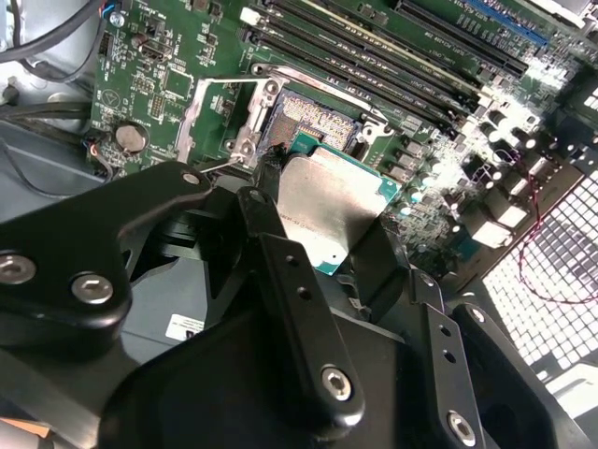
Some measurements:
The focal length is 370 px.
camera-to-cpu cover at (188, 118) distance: 19 centimetres
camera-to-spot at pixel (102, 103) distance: 25 centimetres
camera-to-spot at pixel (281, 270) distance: 8 centimetres
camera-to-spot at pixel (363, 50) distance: 22 centimetres
